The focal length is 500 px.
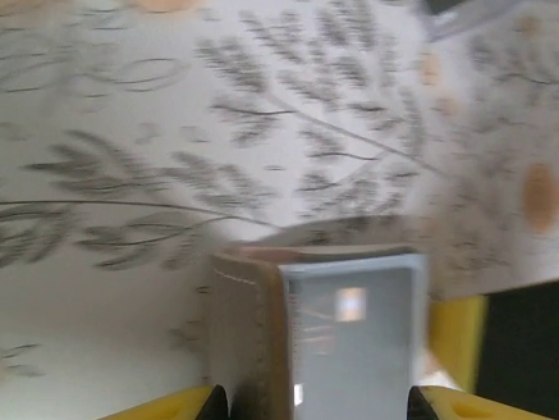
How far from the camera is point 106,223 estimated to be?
0.447ft

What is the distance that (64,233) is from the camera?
5.13 inches

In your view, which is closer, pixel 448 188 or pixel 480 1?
pixel 480 1

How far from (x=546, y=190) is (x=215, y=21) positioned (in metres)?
0.206

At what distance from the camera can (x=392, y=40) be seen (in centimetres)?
19.9

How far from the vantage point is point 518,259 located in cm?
25.0

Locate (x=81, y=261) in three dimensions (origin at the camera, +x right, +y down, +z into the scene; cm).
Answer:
(-5.1, 1.4, 13.2)

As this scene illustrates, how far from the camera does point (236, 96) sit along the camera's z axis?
0.159m

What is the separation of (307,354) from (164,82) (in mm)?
93

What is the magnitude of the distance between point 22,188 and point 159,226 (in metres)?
0.036

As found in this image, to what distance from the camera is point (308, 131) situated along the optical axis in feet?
0.574

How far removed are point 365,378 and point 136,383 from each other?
76 millimetres

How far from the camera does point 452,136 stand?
0.220m

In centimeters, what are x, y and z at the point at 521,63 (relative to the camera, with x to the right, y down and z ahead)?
(12.6, -7.6, 25.3)

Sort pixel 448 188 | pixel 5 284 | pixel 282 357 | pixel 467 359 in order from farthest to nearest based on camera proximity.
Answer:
pixel 448 188 > pixel 467 359 > pixel 5 284 > pixel 282 357

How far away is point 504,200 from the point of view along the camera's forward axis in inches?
9.55

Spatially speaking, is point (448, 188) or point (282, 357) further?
point (448, 188)

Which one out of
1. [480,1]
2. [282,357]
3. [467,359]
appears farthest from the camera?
[480,1]

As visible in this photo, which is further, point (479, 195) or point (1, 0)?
point (479, 195)

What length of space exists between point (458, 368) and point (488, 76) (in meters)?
0.143

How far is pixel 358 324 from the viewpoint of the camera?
0.167m

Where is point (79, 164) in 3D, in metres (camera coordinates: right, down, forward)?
(-0.052, -0.012, 0.133)
